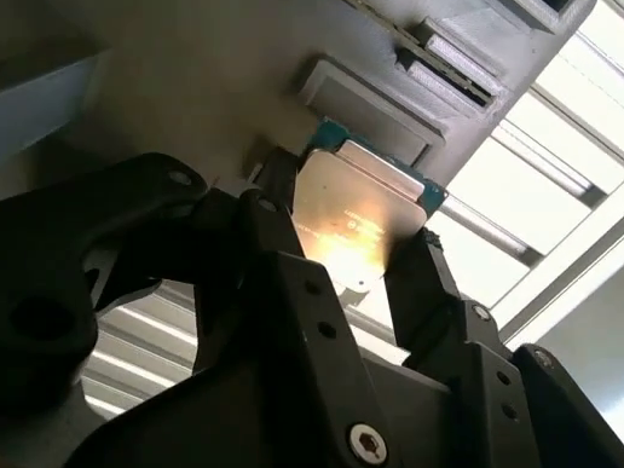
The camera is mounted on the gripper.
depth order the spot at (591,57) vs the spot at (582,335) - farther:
spot at (582,335)
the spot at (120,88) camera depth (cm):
18.9
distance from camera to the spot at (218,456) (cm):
6.2
